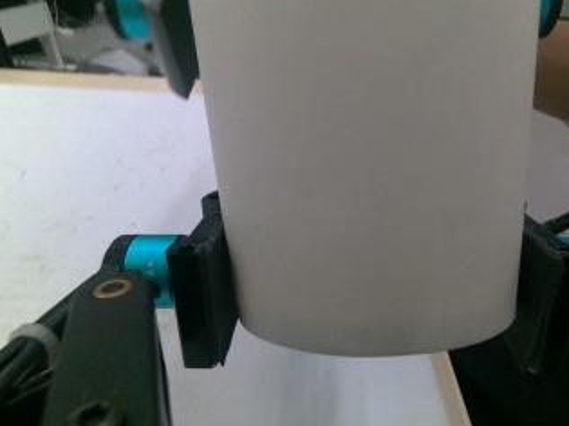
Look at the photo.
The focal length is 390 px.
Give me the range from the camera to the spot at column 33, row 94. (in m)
0.498
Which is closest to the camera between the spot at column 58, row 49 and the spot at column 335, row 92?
spot at column 335, row 92
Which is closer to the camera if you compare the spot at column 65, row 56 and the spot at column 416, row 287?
spot at column 416, row 287
